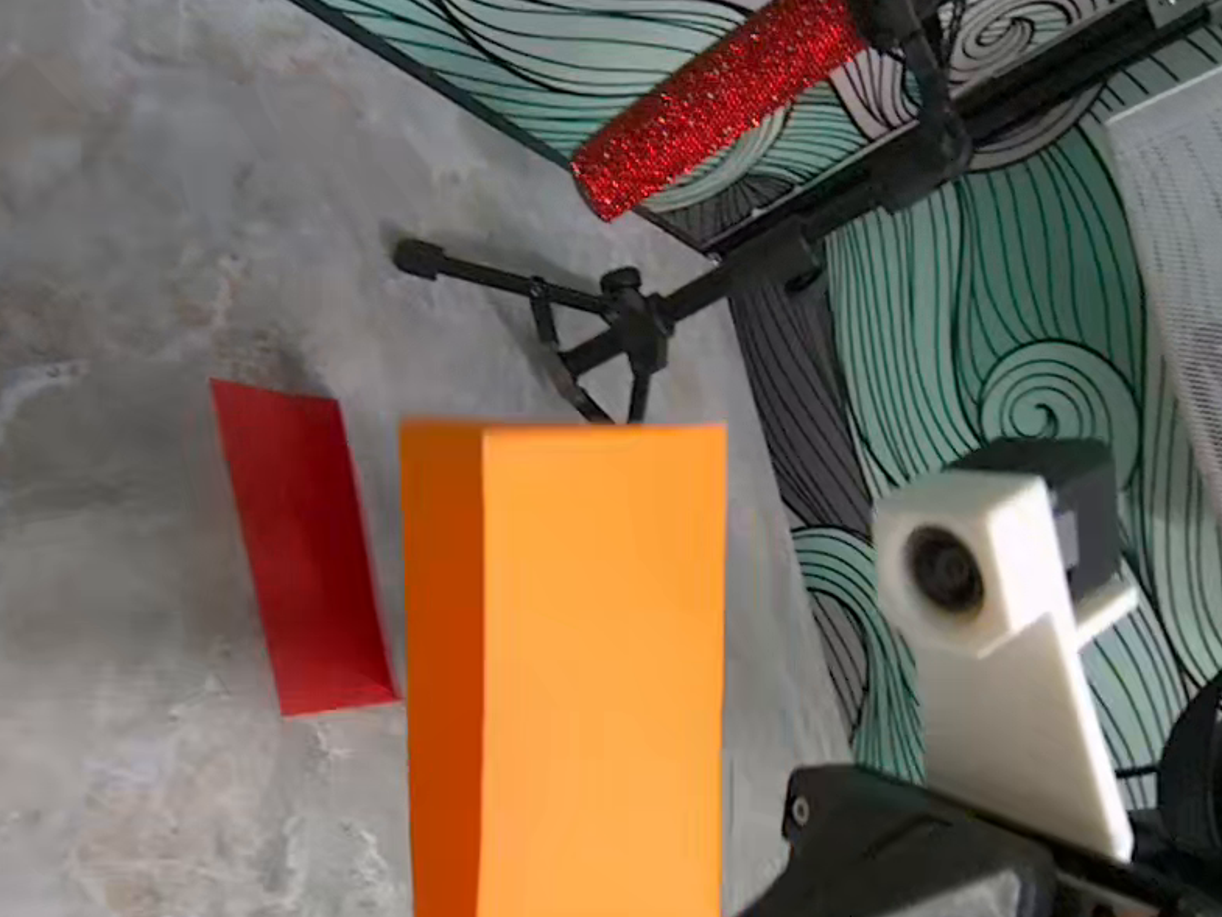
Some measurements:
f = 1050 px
Q: How long do you think the red paper seen at (291, 470) is?
1. 11.9 cm
2. 46.6 cm
3. 23.5 cm
4. 6.0 cm
A: 1
Q: Which has the larger depth value, the orange paper seen at (561, 530) or the red paper seen at (291, 470)?
1. the orange paper
2. the red paper
A: 2
Q: Next, the distance between the red paper seen at (291, 470) and the orange paper seen at (561, 530).
1. 26.8 cm
2. 258.6 cm
3. 121.5 cm
4. 57.1 cm
A: 1
